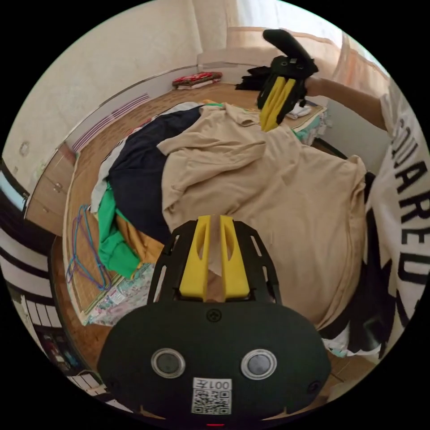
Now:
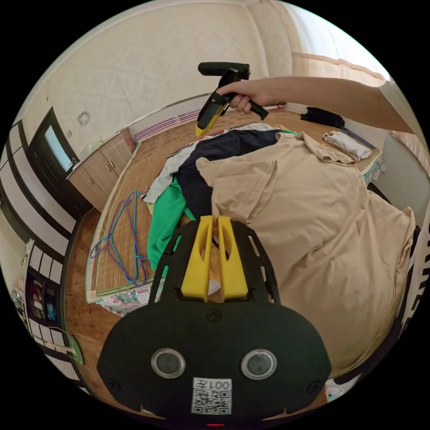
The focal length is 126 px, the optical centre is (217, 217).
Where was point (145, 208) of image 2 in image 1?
[93, 219]
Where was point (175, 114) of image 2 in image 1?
[108, 112]
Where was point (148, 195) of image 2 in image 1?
[92, 206]
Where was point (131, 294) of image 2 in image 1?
[107, 300]
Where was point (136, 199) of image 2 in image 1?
[85, 212]
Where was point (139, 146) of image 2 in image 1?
[78, 157]
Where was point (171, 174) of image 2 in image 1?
[104, 179]
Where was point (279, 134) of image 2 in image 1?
[202, 108]
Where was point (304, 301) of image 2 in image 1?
hidden
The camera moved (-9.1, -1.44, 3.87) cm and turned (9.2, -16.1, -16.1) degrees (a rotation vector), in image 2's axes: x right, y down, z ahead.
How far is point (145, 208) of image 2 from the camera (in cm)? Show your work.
Match in image 1: (93, 219)
Lens distortion: too large to triangulate
Estimated depth ≈ 48.2 cm
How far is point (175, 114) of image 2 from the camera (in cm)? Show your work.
Match in image 1: (108, 112)
Lens distortion: too large to triangulate
Estimated depth ≈ 150.6 cm
